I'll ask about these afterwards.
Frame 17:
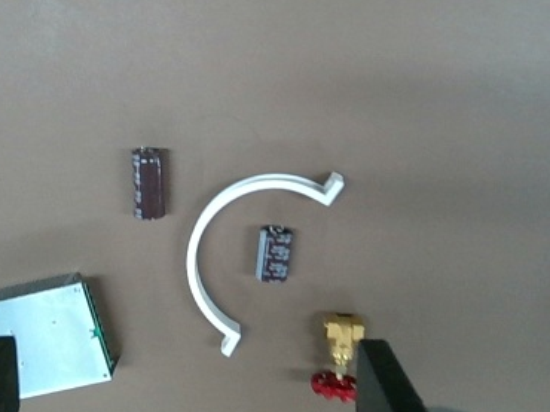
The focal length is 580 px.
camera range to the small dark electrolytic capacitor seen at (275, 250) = 20.7 inches.
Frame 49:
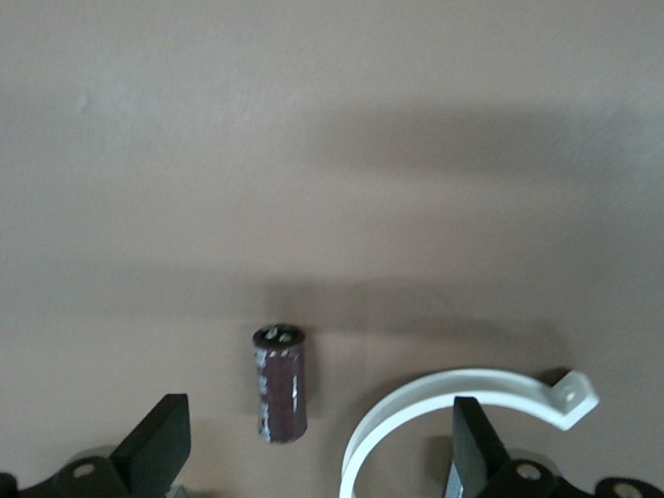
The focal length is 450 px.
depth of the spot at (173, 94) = 9.2 inches.
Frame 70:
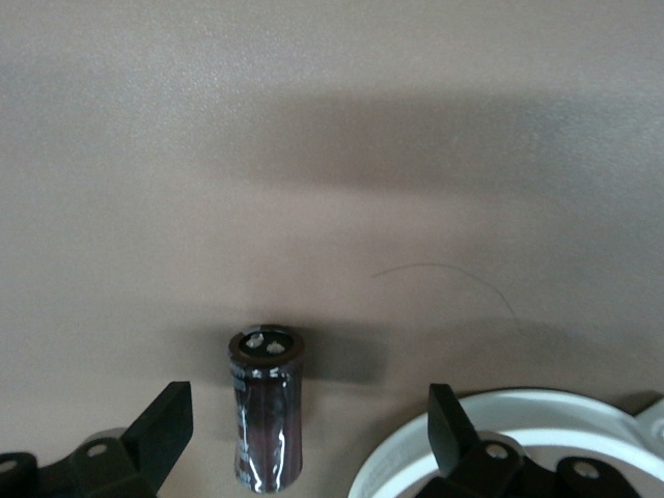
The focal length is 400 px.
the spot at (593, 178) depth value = 5.8 inches.
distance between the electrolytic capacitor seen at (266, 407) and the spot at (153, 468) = 1.6 inches.
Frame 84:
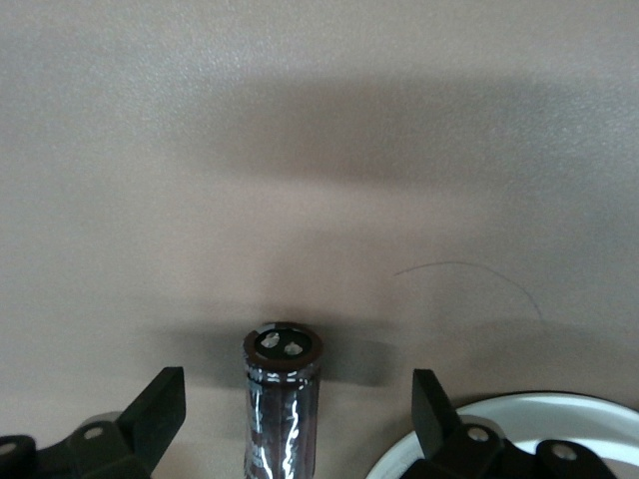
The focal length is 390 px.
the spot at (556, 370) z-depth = 6.3 inches.
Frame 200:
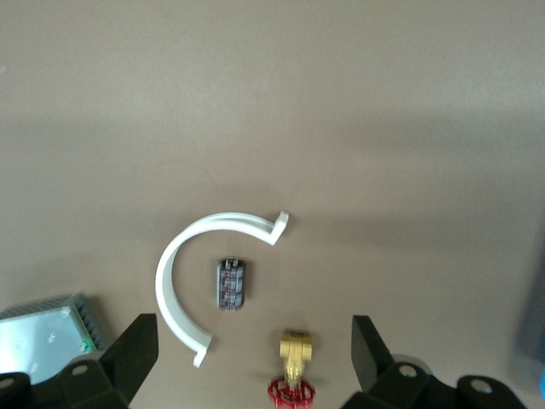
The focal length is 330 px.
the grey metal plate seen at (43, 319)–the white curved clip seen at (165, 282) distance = 5.5 inches.
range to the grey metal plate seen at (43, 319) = 13.9 inches.
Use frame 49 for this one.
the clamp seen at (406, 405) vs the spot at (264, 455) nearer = The clamp seen at (406, 405).
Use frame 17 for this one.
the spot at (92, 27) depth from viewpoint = 19.3 inches.
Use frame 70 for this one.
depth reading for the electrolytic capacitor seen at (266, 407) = 5.8 inches.
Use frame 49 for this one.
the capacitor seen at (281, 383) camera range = 9.6 inches.
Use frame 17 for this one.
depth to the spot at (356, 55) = 20.1 inches.
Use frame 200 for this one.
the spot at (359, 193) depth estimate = 12.5 inches.
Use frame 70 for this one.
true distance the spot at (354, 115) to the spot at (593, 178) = 3.6 inches.
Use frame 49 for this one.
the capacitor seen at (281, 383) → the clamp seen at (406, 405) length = 2.8 inches.
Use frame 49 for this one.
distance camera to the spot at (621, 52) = 8.3 inches.
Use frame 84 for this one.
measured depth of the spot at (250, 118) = 5.1 inches.
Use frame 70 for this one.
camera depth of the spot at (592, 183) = 5.8 inches.
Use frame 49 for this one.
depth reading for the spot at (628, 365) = 10.0 inches.
